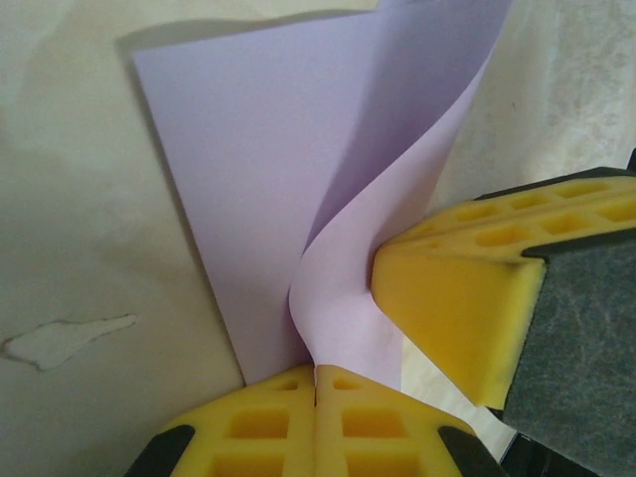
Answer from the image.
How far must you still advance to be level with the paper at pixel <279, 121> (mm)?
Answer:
5 millimeters
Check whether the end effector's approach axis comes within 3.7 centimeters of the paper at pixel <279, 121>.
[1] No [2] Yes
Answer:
1
